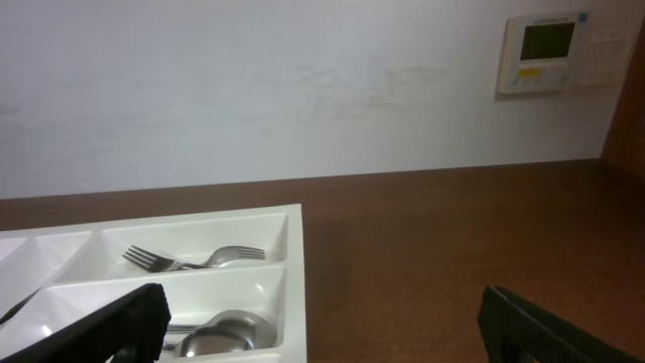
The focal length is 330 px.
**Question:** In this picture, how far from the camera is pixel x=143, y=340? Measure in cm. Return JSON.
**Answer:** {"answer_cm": 8.3}

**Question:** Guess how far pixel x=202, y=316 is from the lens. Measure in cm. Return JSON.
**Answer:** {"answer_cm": 33.6}

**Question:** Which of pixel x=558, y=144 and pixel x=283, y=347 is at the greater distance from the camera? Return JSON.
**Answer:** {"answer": "pixel x=558, y=144"}

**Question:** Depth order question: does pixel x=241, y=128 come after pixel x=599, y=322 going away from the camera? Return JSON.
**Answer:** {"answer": true}

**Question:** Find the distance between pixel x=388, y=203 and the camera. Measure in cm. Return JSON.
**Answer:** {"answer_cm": 53.3}

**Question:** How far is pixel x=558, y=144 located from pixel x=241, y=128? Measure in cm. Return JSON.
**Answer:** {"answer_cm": 60.8}

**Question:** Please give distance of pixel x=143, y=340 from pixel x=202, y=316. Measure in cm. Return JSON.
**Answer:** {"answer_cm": 28.2}

